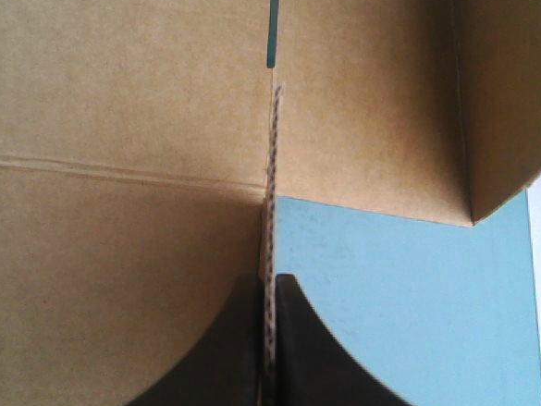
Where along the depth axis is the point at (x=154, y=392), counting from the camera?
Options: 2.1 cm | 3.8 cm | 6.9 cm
6.9 cm
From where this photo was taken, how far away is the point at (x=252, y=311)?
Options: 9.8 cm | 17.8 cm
9.8 cm
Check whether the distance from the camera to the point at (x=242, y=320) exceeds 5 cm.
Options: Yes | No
Yes
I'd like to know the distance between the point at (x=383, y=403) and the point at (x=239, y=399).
2.1 cm
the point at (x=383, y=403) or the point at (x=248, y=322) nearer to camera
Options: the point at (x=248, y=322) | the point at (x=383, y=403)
the point at (x=383, y=403)
